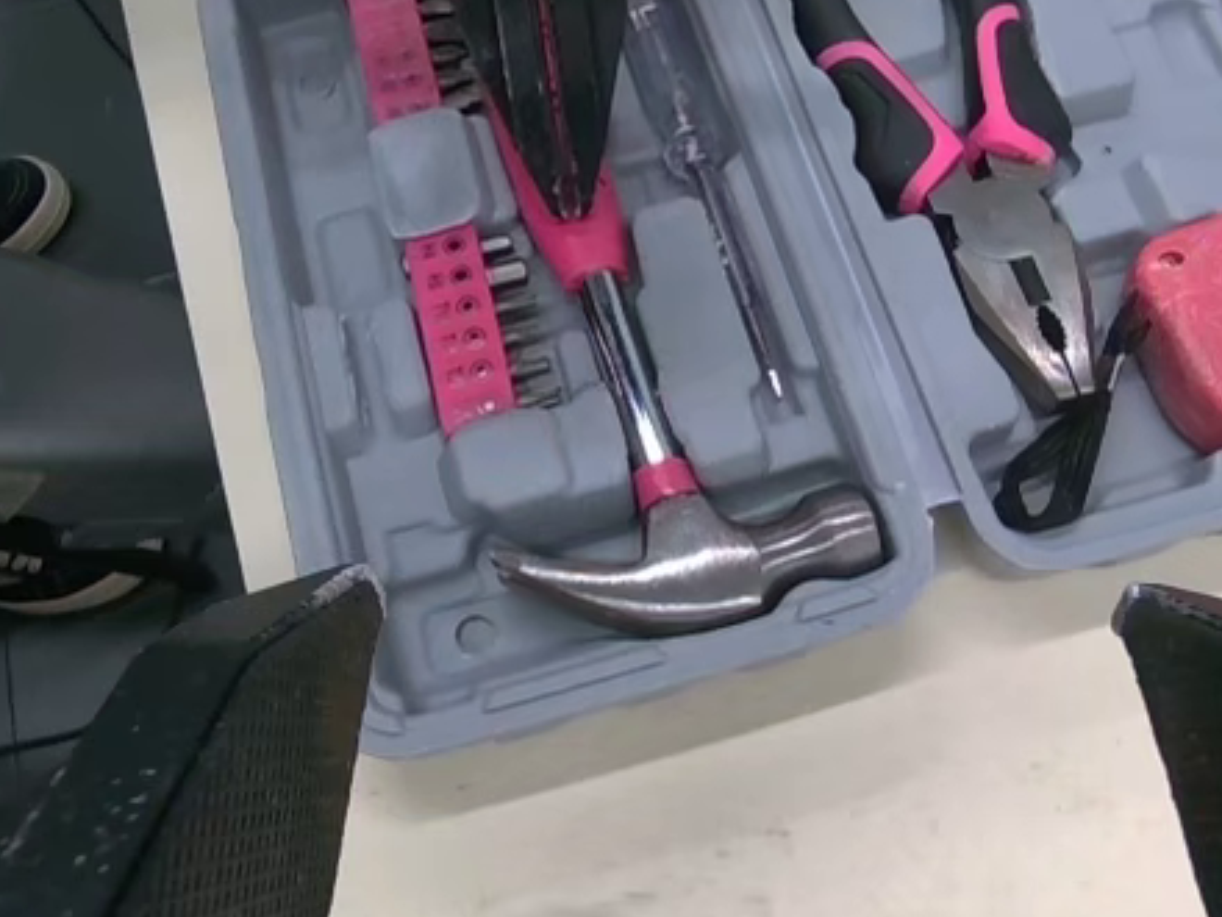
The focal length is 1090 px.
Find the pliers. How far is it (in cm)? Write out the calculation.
Pixel: (978, 179)
Endpoints: (856, 161), (1050, 91)
Size in the image = √((1050 - 856)² + (161 - 91)²) = 206 px
Physical size ≈ 4.6 cm
Distance = focal length · physical size / size in the image = 1090 · 4.6 / 206 = 24.3 cm
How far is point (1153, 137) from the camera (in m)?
0.24
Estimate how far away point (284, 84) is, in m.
0.26
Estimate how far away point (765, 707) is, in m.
0.22
